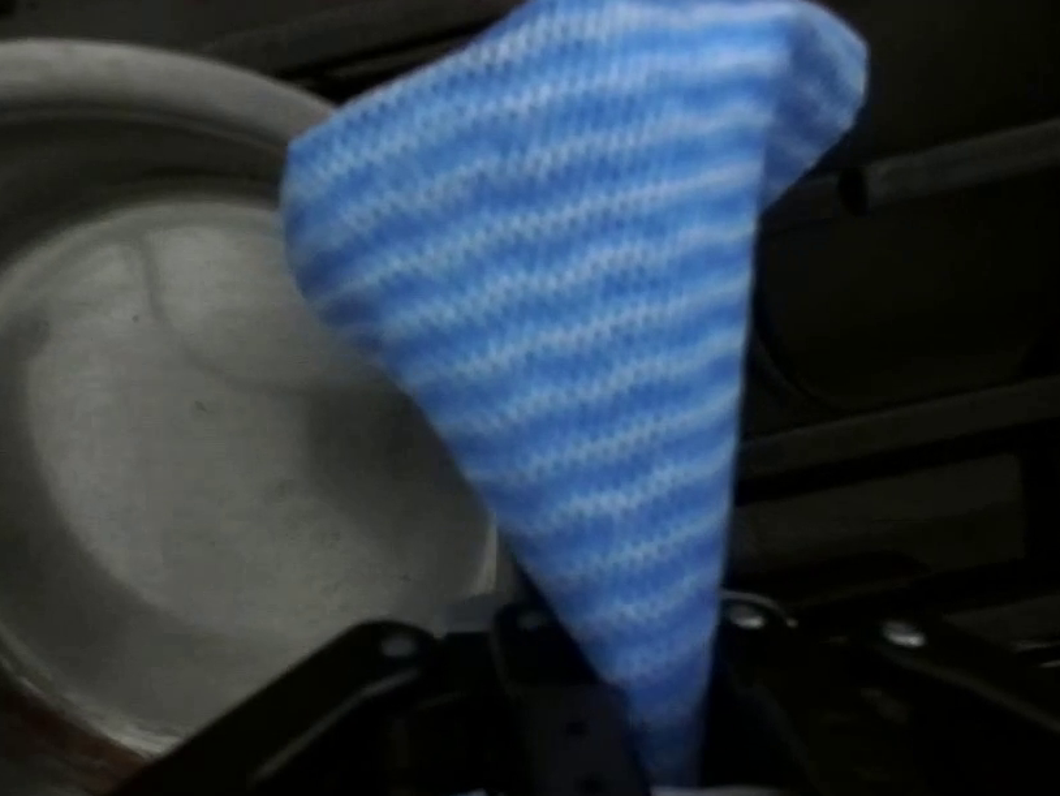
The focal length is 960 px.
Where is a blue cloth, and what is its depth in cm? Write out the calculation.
Location: (528, 193)
Edge pixels: (300, 284), (740, 393)
Apparent size = √((740 − 300)² + (393 − 284)²) = 453 px
Physical size ≈ 5.5 cm
Distance = focal length × physical size / apparent size = 960 × 5.5 / 453 = 11.7 cm
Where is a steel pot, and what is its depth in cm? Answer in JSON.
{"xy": [1, 483], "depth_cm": 20.9}
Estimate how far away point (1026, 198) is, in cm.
21.0
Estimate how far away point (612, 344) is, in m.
0.110
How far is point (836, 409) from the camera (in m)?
0.226
